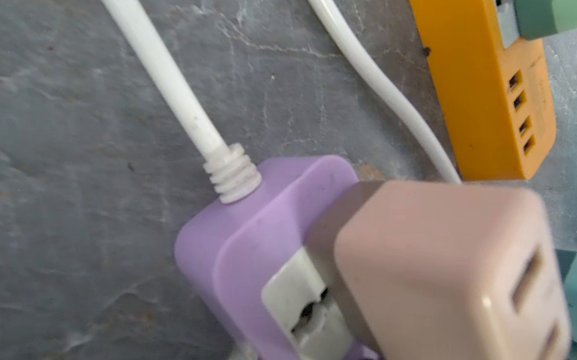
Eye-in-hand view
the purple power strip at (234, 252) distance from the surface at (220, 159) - 2.7 cm
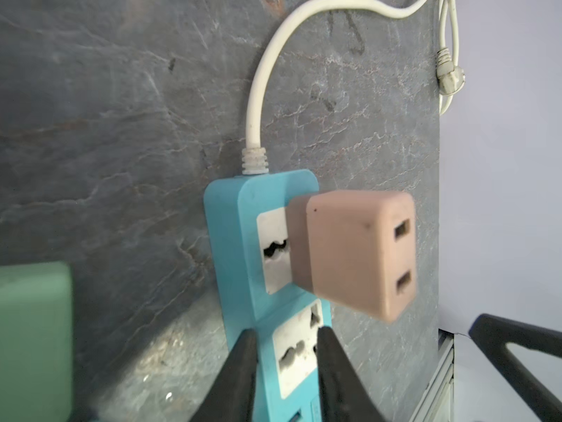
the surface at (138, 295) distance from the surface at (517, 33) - 50.1 cm
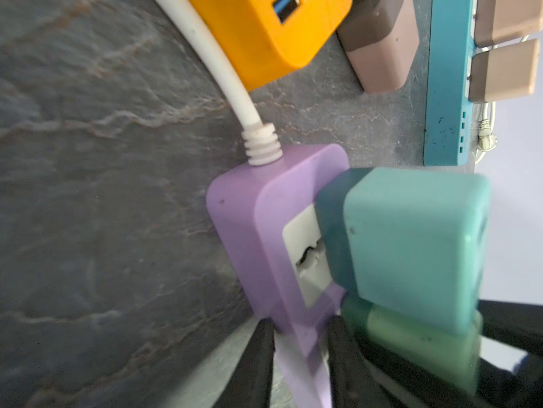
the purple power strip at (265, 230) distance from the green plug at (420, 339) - 6.1 cm
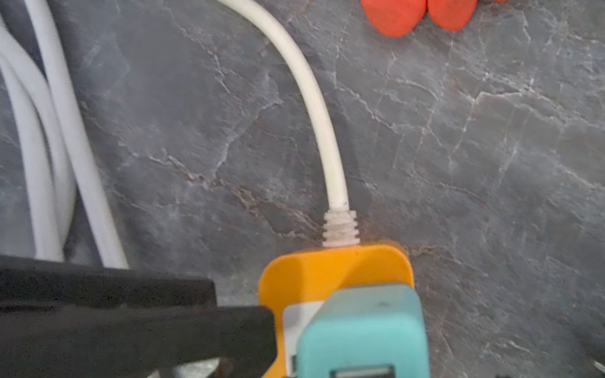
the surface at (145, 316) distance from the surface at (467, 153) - 11.7 cm
